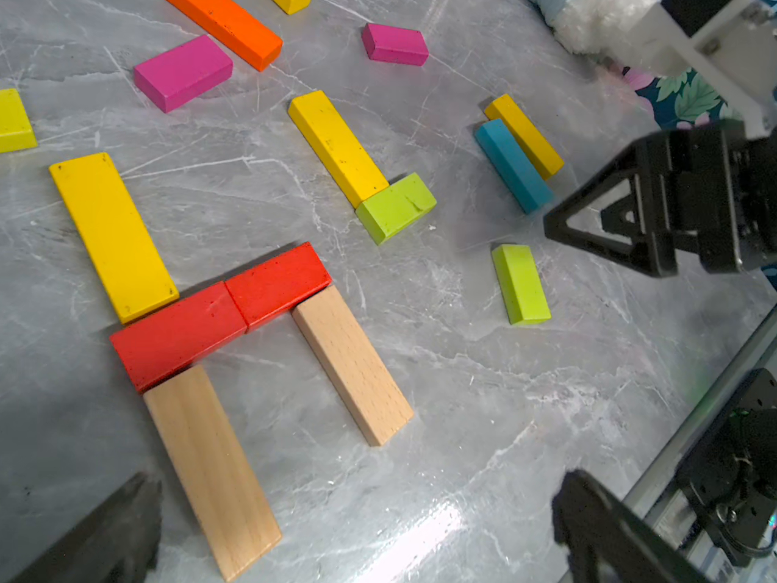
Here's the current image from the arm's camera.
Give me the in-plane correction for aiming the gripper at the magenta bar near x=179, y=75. Approximately 12.7 cm to the left and 6.7 cm up.
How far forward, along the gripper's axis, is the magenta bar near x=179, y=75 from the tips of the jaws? About 23.4 cm along the axis.
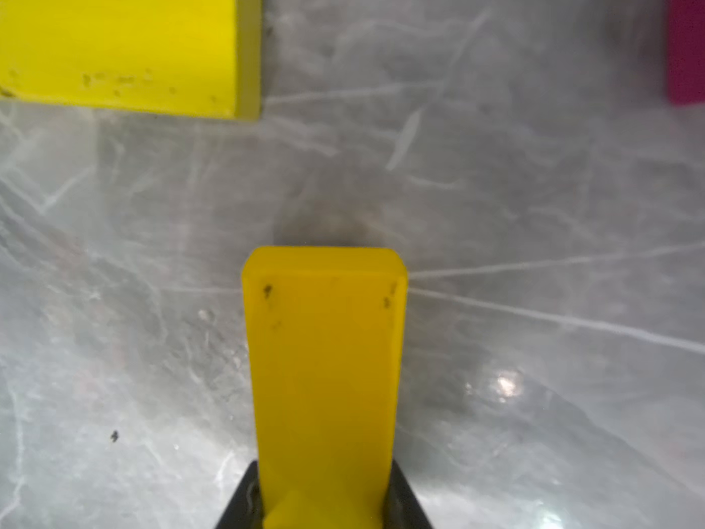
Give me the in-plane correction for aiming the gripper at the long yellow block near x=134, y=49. Approximately 3.0 cm to the left and 9.6 cm up.
